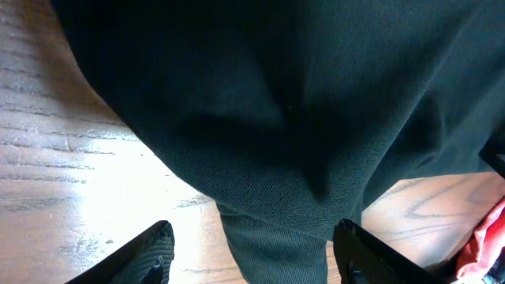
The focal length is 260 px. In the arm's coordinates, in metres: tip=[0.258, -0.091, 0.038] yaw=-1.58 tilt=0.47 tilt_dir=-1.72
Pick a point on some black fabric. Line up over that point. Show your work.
Black fabric: at (301, 102)
Spot straight below the gripper: (239, 213)
Offset right in the image ≈ 0.040 m
Offset up in the image ≈ 0.034 m
Image right, in the arm's axes = (cos(yaw), sin(yaw)) = (cos(-1.58), sin(-1.58)) = (-0.009, -1.000)
Image up, in the arm's axes = (-sin(yaw), cos(yaw)) = (1.000, -0.009)
Move = offset right × image right + offset up × image up = 0.040 × (-0.009, -1.000) + 0.034 × (1.000, -0.009) = (0.034, -0.040) m
New position = tip + move = (0.258, -0.091) + (0.034, -0.040) = (0.292, -0.131) m
Distance to move = √(0.034² + (-0.040)²) = 0.052 m
Already lined up (within 0.02 m)? 0.052 ≥ 0.02, so no
